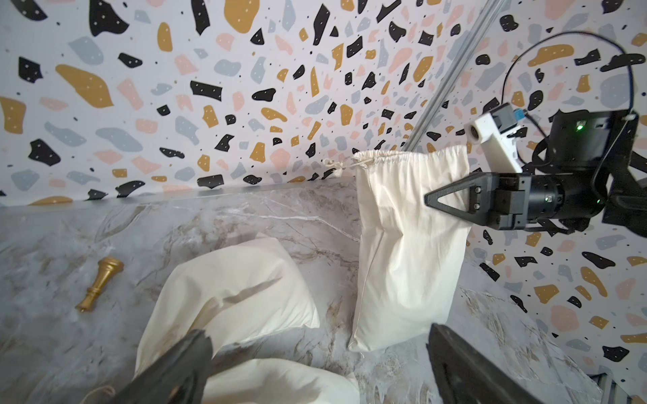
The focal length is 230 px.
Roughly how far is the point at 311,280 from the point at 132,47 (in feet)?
1.447

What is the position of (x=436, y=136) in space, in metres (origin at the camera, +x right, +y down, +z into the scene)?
(0.397, -0.233, 0.768)

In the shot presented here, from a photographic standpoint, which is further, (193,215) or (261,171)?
(261,171)

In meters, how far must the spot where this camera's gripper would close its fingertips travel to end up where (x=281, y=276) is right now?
0.238

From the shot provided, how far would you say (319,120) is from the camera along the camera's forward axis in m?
0.574

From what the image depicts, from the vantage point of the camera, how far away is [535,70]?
0.564 meters

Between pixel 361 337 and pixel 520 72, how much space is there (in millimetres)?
727

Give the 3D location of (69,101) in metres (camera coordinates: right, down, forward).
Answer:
(-0.355, -0.145, 0.321)

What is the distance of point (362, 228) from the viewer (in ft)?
1.131

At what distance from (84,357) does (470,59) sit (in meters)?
1.004

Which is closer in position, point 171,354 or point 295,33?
point 171,354

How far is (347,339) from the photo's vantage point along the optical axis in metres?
0.389

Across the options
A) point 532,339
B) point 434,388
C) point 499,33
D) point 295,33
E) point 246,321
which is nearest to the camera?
point 246,321

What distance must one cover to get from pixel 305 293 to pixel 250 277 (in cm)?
8.7

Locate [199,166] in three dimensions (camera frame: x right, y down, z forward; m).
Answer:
(-0.259, -0.088, 0.489)

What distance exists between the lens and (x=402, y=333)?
351 millimetres

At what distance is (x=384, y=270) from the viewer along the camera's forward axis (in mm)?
316

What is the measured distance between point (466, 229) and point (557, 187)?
0.107 meters

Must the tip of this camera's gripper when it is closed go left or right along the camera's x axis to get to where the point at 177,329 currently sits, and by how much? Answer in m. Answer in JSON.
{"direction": "left", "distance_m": 0.163}

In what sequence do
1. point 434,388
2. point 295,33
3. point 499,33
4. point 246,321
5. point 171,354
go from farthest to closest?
point 499,33
point 295,33
point 434,388
point 246,321
point 171,354

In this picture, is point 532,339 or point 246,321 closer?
point 246,321

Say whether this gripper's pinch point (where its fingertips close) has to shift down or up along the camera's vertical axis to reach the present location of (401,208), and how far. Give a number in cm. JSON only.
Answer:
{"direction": "up", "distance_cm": 5.2}

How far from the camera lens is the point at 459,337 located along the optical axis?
78 mm

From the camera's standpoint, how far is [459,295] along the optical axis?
1.806 feet

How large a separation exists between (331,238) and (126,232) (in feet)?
1.270

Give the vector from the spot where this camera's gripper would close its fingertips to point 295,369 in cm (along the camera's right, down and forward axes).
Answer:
(-3.0, 13.1, 17.9)

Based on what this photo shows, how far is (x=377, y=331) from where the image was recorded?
0.341 meters
